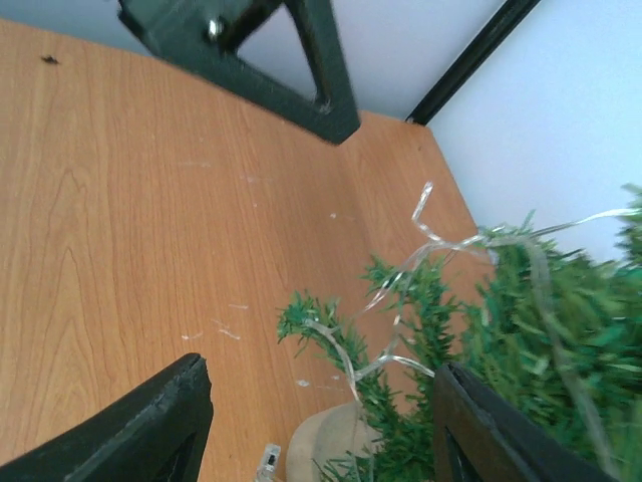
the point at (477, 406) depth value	70 millimeters.
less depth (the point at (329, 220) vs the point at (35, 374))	The point at (35, 374).
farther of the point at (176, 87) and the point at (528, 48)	The point at (528, 48).
